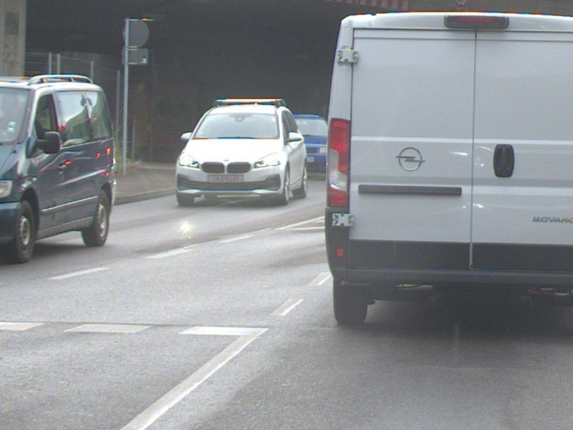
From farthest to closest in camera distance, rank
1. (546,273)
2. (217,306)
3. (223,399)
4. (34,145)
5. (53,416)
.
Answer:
(34,145) > (217,306) > (546,273) > (223,399) > (53,416)

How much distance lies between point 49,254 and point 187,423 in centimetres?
1138

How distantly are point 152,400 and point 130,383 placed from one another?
63 cm

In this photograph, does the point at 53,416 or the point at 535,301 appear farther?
the point at 535,301

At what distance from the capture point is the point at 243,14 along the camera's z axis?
65.4 meters

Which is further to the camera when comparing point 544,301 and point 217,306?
point 217,306

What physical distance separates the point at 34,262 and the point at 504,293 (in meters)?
8.27

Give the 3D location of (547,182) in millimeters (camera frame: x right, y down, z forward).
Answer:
(1746, -217, 14933)

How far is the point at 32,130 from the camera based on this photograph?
2340cm

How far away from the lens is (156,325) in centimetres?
1619

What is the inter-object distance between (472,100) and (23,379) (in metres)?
3.80

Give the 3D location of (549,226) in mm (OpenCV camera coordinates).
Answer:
(1753, 72, 14871)

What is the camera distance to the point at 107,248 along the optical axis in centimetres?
2470

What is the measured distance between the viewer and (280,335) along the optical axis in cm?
1555

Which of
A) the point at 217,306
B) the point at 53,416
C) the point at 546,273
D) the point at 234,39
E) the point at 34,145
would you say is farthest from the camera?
the point at 234,39

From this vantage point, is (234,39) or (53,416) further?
(234,39)

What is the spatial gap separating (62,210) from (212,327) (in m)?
6.62

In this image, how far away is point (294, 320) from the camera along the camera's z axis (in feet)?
49.5

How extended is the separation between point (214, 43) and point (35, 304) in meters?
60.9

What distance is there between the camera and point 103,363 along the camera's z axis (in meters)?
13.8

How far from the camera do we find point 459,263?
592 inches

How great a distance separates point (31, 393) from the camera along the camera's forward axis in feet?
41.0

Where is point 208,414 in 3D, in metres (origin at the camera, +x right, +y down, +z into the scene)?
(-0.41, 1.03, 11.67)
